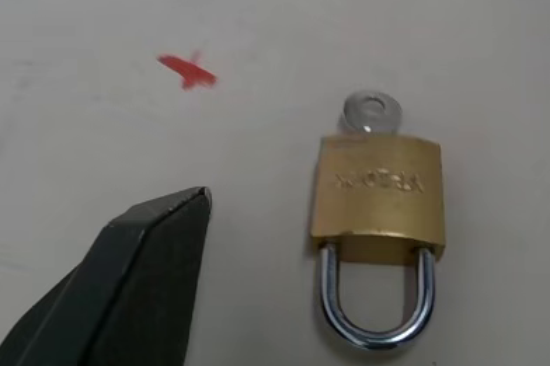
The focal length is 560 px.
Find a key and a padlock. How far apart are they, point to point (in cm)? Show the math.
Key: pixel (371, 110), depth ≈ 11.7 cm
Padlock: pixel (375, 202), depth ≈ 9.4 cm
Gap across the image ≈ 1.8 cm
Depth gap = 11.7 - 9.4 = 2.3 cm
Distance = sqrt(gap across the image^2 + depth gap^2) = sqrt(1.8^2 + 2.3^2) = 2.9 cm
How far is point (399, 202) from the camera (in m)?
0.095
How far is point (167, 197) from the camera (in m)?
0.090
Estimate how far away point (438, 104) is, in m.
0.121
